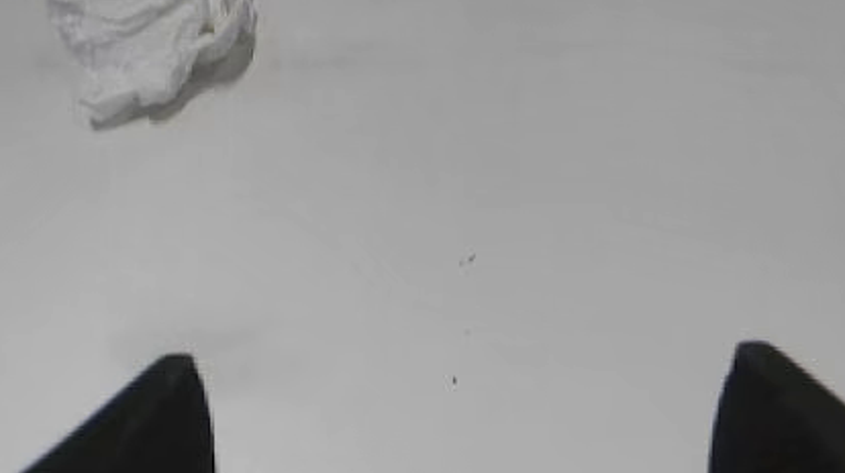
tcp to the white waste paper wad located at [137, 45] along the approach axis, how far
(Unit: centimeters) 32.1
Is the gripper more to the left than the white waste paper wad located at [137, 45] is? No
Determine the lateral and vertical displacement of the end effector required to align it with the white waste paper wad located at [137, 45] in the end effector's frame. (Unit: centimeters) 13.4 to the left / 3.4 down
